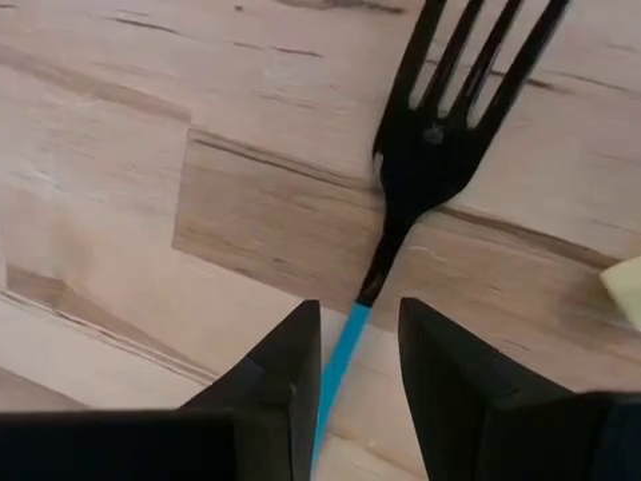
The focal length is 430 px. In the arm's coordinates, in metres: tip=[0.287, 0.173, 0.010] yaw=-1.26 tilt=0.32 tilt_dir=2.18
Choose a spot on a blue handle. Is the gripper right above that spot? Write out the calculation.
Blue handle: at (345, 348)
Where the gripper would land: (370, 281)
Gap right in the picture ≈ -0.007 m
Gap up in the picture ≈ -0.025 m
Picture right, in the arm's axes = (cos(yaw), sin(yaw)) = (cos(-1.26), sin(-1.26)) = (0.306, -0.952)
Picture up, in the arm's axes = (-sin(yaw), cos(yaw)) = (0.952, 0.306)
Move = gap right × picture right + gap up × picture up = -0.007 × (0.306, -0.952) + (-0.025) × (0.952, 0.306) = (-0.026, -0.001) m
Target = tip + move = (0.287, 0.173) + (-0.026, -0.001) = (0.261, 0.172) m
Distance to move = √((-0.026)² + (-0.001)²) = 0.026 m
Lined up (within 0.02 m)? 0.026 ≥ 0.02, so no
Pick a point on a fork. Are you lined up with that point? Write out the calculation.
Fork: at (432, 146)
Where the gripper would land: (370, 281)
Gap right in the picture ≈ 0.012 m
Gap up in the picture ≈ 0.039 m
Picture right, in the arm's axes = (cos(yaw), sin(yaw)) = (cos(-1.26), sin(-1.26)) = (0.306, -0.952)
Picture up, in the arm's axes = (-sin(yaw), cos(yaw)) = (0.952, 0.306)
Move = gap right × picture right + gap up × picture up = 0.012 × (0.306, -0.952) + 0.039 × (0.952, 0.306) = (0.041, 0.001) m
Target = tip + move = (0.287, 0.173) + (0.041, 0.001) = (0.328, 0.174) m
Distance to move = √(0.041² + 0.001²) = 0.041 m
Lined up (within 0.02 m)? 0.041 ≥ 0.02, so no
